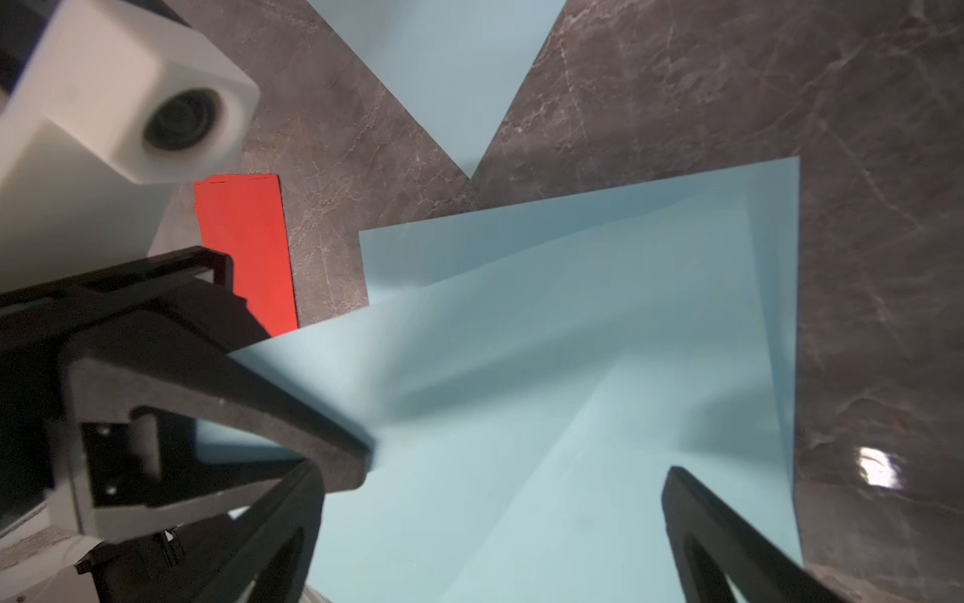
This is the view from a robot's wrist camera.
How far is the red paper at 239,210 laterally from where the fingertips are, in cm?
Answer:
left 22.1
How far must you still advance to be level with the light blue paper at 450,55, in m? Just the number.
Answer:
0.105
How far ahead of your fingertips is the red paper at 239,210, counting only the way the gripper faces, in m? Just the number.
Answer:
0.231
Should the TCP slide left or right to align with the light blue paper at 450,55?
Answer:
left
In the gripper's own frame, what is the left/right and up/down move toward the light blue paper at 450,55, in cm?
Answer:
left 1.7; up 10.7
